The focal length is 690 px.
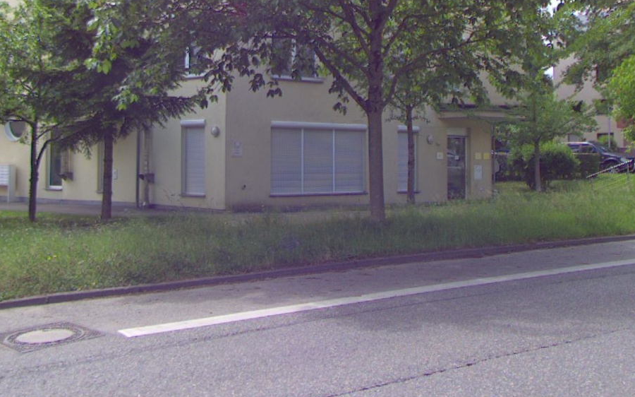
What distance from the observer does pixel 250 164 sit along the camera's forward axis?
63.9 ft

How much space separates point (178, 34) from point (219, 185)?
901 cm

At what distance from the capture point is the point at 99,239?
9600 mm

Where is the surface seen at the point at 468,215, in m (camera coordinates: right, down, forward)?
(2.52, 0.25, 11.97)

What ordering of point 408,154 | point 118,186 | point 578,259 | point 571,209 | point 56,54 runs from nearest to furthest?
point 578,259, point 571,209, point 56,54, point 118,186, point 408,154

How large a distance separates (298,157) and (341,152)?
1.65 m

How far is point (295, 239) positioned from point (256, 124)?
10508 millimetres

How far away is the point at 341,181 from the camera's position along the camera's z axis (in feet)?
70.9

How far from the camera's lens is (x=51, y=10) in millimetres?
13171

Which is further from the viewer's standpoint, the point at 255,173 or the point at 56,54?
the point at 255,173

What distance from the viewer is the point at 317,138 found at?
20.9m

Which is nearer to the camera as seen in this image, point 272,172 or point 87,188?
point 272,172

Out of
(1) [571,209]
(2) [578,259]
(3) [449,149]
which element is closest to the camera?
(2) [578,259]

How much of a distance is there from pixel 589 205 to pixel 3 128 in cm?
2028

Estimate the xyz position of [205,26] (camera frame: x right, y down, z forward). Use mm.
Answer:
(-1892, -2776, 11419)

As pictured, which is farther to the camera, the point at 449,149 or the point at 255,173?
the point at 449,149

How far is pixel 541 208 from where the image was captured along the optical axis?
44.1 ft

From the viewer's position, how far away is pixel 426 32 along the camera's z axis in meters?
13.8

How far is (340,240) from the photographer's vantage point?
31.7ft

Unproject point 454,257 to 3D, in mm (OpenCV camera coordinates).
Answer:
(1833, 747, 9714)

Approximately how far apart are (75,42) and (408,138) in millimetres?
12231

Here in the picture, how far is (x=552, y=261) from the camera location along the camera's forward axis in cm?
931

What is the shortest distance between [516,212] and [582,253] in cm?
273
